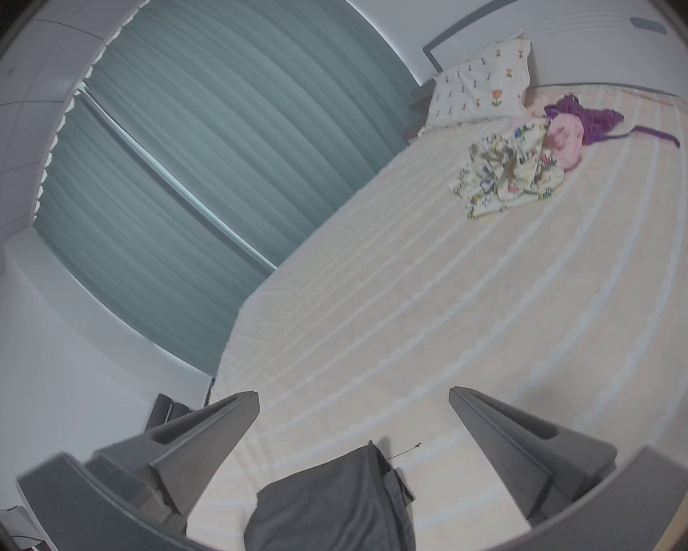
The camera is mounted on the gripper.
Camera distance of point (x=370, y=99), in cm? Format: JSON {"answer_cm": 124.2}
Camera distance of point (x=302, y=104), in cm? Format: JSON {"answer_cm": 117.9}
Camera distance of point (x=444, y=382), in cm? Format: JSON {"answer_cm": 24.1}
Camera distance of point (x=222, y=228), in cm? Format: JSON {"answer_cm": 142.0}
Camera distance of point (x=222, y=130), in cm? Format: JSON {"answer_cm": 114.2}
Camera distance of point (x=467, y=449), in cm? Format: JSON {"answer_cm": 16.7}
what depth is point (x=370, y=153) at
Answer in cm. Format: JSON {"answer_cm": 141.5}
